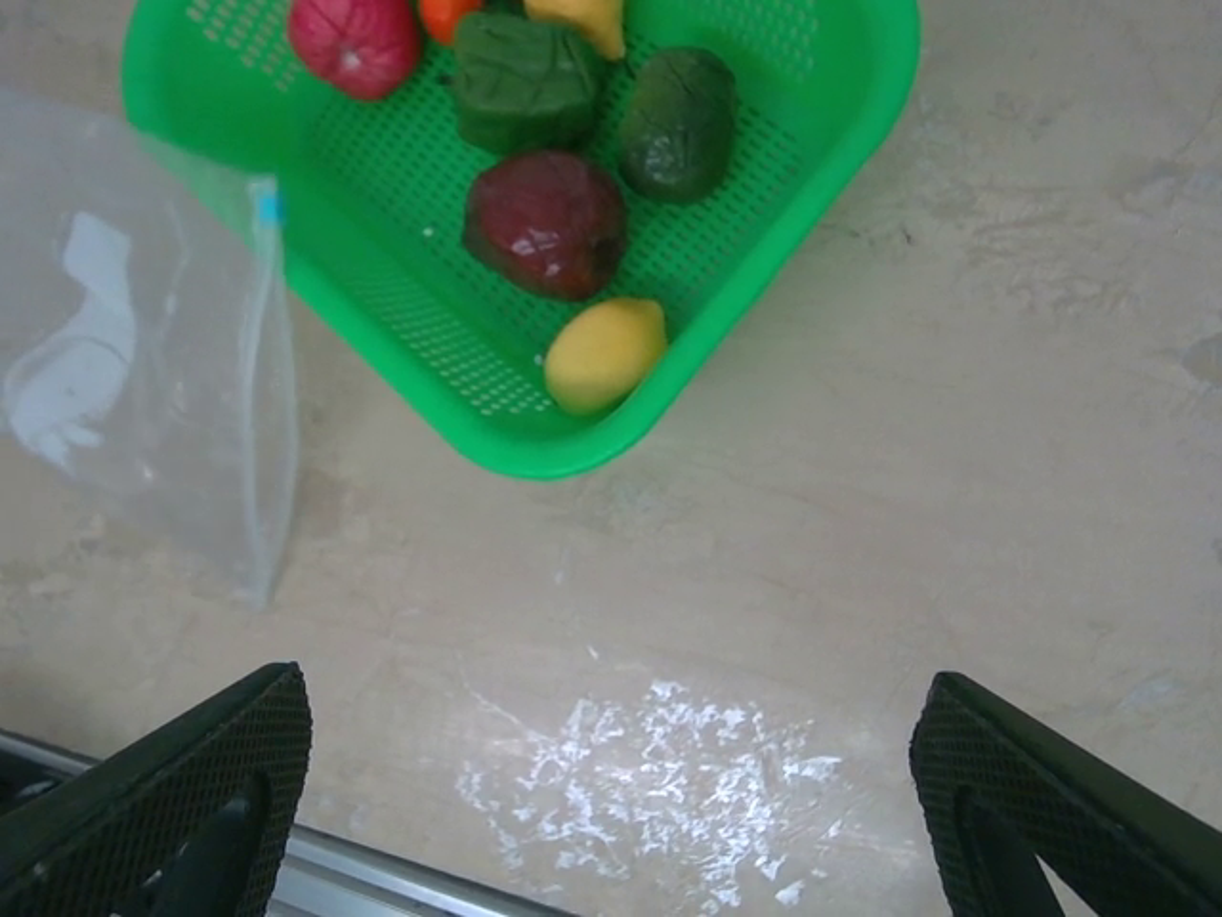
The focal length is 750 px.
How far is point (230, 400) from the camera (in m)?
0.495
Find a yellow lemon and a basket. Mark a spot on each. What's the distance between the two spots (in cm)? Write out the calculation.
Yellow lemon: pixel (608, 348), depth ≈ 36.3 cm
Basket: pixel (375, 176), depth ≈ 46.4 cm
Difference across the image ≈ 18.8 cm
Depth difference = 46.4 − 36.3 = 10.1 cm
Distance = √(difference across the image² + depth difference²) = √(18.8² + 10.1²) = 21.3 cm
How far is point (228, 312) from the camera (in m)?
0.489
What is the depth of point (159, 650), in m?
0.501
